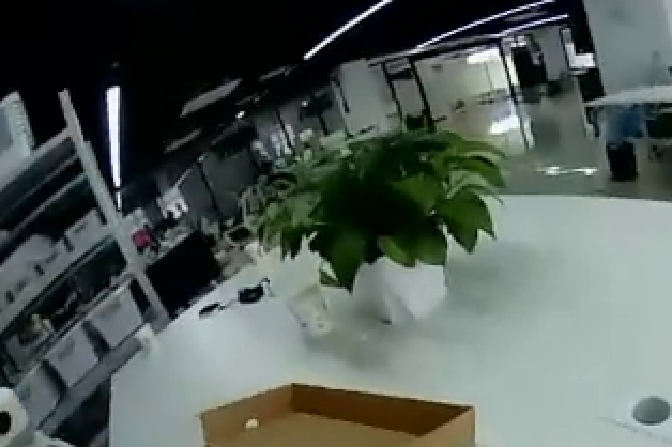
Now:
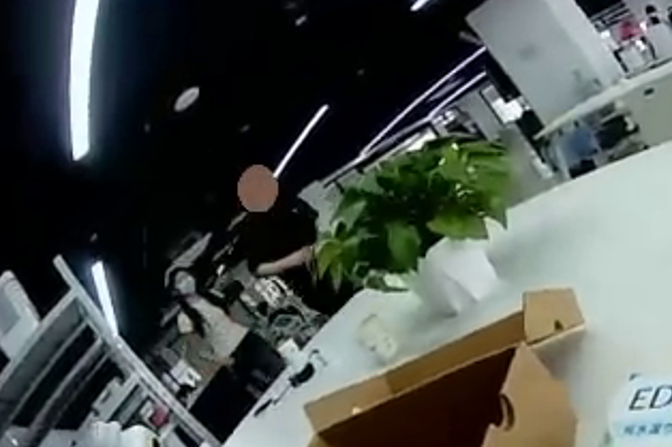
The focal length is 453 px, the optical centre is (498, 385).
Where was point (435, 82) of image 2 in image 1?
[517, 6]
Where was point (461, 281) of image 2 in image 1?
[402, 295]
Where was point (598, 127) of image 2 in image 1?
[653, 115]
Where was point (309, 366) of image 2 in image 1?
[259, 288]
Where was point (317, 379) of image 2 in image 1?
[260, 309]
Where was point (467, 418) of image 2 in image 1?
out of view
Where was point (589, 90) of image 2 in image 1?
[660, 77]
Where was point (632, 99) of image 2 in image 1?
out of view
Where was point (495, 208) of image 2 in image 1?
[466, 232]
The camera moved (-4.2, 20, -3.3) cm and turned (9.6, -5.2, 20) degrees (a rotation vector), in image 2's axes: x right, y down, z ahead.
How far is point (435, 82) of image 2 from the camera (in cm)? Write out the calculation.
Same point in image 1: (517, 6)
Lens distortion: too large to triangulate
Depth ≈ 461.9 cm
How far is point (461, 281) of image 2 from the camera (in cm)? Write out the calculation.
Same point in image 1: (402, 295)
Lens distortion: small
Corrected for the turn = (402, 295) rotated by (-9.6, 5.2, -20) degrees = (433, 401)
Shift in y = 401 − 281 = 120 px
Pixels from centre = 401 − 385 = 16 px
Depth = (focal length × move down − pixels from centre × move ahead) / shift = (453 × 20 − 16 × (-3.3)) / 120 = (9060 − (-52.8)) / 120 = 9112.8 / 120 = 75.9 cm
